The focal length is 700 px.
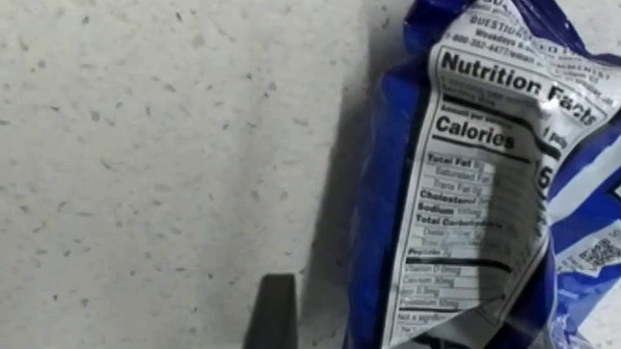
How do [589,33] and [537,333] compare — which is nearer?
[537,333]

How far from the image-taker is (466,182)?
0.634ft

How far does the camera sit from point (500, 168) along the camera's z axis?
189 mm

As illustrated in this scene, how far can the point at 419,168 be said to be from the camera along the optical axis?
0.195 m

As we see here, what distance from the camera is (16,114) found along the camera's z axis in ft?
0.736

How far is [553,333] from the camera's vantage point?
7.64 inches

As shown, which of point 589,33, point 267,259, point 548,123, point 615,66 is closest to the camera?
point 548,123

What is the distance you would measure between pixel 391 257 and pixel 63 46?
116mm

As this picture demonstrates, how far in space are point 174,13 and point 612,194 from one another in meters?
0.137

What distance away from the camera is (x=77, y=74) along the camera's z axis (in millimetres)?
221

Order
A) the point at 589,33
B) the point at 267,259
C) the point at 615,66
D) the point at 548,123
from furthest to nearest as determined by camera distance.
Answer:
the point at 267,259 → the point at 589,33 → the point at 615,66 → the point at 548,123

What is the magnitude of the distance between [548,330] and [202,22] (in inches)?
5.32

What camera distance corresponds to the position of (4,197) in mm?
234

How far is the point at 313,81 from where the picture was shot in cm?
22.3

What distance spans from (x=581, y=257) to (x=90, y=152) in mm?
156

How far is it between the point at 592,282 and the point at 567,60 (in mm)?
84

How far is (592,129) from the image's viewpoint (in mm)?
176

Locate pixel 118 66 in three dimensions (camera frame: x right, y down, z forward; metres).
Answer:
(-0.058, -0.033, 0.220)

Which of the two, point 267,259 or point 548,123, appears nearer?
point 548,123

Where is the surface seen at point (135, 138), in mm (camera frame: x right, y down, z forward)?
(-55, -11, 228)

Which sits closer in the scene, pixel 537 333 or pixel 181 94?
pixel 537 333

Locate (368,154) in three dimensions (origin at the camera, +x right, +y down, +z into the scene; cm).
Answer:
(1.7, -0.6, 20.6)

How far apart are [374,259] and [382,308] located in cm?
1.5
